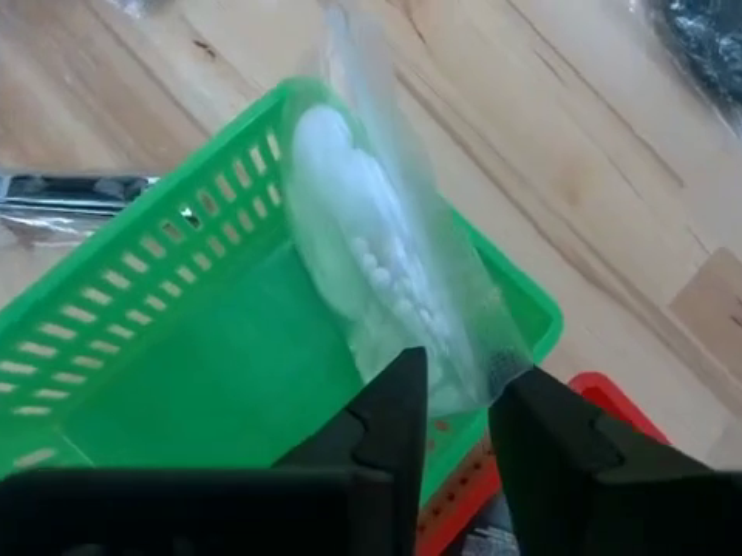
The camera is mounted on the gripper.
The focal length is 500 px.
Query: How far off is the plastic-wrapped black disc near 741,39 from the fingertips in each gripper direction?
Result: right: 6.1 inches, up: 3.2 inches, forward: 7.1 inches
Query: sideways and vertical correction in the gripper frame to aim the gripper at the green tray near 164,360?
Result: left: 3.9 inches, down: 1.4 inches
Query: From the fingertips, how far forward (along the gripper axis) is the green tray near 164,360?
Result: 2.5 inches
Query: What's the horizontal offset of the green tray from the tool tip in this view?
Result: left: 3.9 inches
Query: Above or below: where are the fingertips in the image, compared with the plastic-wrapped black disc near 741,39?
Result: below
